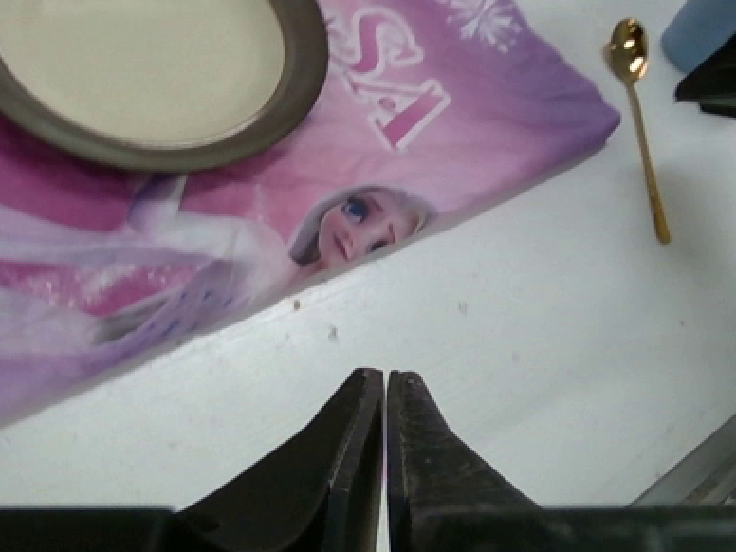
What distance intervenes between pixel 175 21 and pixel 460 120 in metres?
0.199

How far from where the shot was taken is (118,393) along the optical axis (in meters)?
0.380

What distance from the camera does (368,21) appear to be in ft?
1.773

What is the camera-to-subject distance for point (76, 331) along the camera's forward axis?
1.213 ft

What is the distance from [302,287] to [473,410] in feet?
0.412

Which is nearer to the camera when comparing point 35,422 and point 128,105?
point 35,422

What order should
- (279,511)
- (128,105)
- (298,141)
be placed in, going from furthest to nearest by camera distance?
(298,141) → (128,105) → (279,511)

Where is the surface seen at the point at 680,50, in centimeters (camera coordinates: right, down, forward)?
(28.0, -20.2, 65.4)

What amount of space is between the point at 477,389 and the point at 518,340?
0.049 meters

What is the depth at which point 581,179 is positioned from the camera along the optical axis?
558 mm

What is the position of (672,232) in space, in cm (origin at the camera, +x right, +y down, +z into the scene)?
(23.8, -3.4, 56.7)

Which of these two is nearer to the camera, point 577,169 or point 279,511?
point 279,511

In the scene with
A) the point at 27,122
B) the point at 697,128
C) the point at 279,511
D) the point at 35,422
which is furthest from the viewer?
the point at 697,128

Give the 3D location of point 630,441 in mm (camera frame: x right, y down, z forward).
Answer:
(171, 108, 470)

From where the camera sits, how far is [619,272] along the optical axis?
52.9 centimetres

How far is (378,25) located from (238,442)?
31.8cm

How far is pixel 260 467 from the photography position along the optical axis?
94 mm

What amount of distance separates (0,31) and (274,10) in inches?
6.51

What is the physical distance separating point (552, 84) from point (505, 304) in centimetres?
19.8

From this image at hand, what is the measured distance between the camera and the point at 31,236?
1.276ft

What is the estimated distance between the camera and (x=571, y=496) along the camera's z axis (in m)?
0.438

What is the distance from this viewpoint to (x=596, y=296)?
512 millimetres

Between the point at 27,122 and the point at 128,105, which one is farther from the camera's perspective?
the point at 128,105
